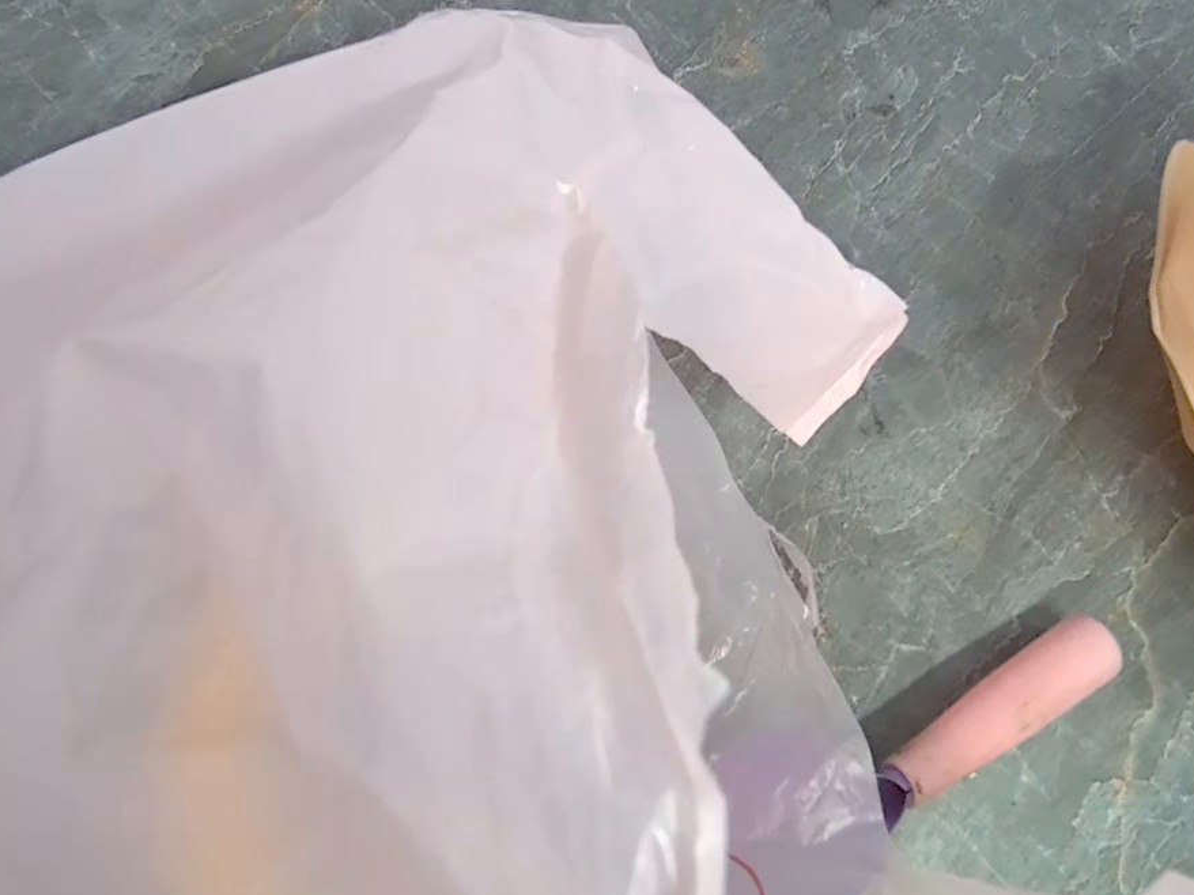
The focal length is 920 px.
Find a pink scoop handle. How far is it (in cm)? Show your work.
Pixel: (1076, 656)
Opposite edges: (908, 780), (1109, 633)
Span in the image = sqrt((1109 - 908)**2 + (780 - 633)**2) = 249 px
Actual span ~ 9.1 cm
Depth = focal length * actual span / span in the image = 920 * 9.1 / 249 = 33.6 cm
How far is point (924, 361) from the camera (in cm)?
37.6
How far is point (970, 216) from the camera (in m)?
0.401
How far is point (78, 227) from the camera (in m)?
0.299
